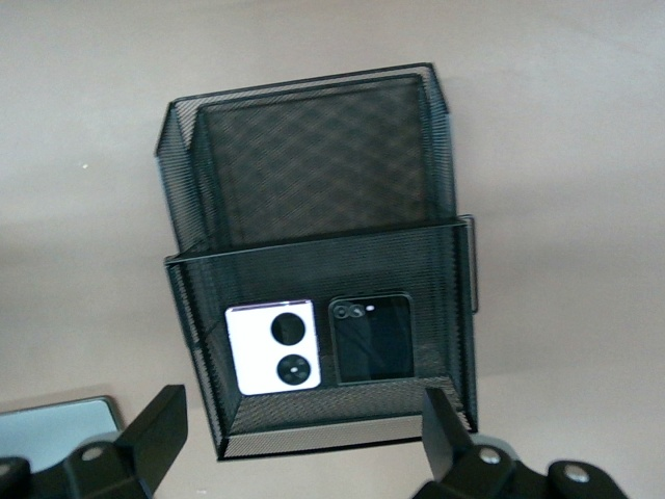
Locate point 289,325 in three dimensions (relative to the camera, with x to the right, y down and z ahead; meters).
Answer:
(-0.040, 0.065, 0.349)

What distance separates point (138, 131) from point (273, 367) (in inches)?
11.96

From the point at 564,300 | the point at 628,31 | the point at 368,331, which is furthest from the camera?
the point at 564,300

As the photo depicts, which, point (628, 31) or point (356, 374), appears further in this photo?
point (628, 31)

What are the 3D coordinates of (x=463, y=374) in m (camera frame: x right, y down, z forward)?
(0.119, 0.114, 0.371)

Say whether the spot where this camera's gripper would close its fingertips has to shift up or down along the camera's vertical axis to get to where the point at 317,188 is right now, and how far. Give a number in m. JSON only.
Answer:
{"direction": "up", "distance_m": 0.131}

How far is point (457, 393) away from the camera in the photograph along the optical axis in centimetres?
40.4

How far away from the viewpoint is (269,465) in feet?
1.849

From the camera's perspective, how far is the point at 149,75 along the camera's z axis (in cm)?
43.3

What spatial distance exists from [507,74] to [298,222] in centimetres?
27.9

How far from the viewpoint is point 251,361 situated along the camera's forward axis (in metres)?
0.357

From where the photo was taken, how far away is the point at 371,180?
0.459m

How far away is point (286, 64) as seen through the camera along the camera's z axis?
0.429 metres

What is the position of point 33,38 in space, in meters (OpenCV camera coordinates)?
(-0.321, -0.226, 0.426)

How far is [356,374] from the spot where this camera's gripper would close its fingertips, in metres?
0.208

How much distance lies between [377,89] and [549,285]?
0.309m

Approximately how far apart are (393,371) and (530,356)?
25.1 centimetres

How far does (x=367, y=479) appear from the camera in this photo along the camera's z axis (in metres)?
0.567

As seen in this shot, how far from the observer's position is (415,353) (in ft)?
1.169

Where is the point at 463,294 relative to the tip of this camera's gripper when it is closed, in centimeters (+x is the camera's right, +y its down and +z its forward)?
(12.3, -2.2, 18.7)

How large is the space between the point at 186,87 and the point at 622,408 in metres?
0.675

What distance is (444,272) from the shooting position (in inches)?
15.28

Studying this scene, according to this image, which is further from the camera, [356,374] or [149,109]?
[149,109]

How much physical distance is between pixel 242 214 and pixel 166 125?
145 mm

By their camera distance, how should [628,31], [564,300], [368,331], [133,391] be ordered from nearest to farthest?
[368,331], [628,31], [564,300], [133,391]

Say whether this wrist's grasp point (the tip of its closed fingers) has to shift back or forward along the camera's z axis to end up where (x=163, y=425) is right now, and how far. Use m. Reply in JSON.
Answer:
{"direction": "back", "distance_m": 0.035}
